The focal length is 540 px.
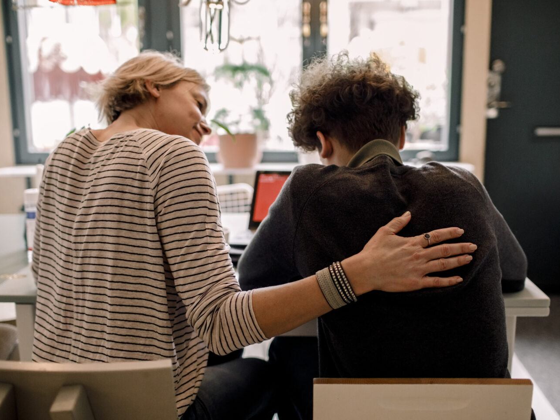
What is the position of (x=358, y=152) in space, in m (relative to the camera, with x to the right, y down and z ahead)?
(0.15, -0.11, 1.05)

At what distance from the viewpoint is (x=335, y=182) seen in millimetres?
910

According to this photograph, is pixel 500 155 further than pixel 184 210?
Yes

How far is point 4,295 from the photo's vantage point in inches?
51.6

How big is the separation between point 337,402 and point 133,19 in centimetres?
332

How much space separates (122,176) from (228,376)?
1.66 feet

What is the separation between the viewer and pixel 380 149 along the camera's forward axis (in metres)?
1.03

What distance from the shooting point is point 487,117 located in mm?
3443

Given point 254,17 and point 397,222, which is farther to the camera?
point 254,17

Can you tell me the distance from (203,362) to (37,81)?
3.32m

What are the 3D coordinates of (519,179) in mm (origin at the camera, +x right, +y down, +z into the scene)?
(1552, -200, 3511)

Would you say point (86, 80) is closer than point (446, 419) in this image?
No

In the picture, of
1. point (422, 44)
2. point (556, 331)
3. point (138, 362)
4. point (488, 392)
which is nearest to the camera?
point (138, 362)

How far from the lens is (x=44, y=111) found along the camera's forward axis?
3.75 m

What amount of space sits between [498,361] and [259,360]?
0.59m

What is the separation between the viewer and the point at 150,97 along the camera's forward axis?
4.03ft

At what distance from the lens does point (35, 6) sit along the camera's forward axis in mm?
1904

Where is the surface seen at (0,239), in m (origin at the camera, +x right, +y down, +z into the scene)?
(-1.03, 0.11, 1.96)

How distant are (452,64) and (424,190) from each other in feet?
9.39

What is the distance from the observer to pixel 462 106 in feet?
11.4

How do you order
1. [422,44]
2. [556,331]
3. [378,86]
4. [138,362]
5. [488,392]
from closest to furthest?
[138,362] < [488,392] < [378,86] < [556,331] < [422,44]

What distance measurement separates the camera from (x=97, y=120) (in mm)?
1379

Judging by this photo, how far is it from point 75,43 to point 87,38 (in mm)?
102
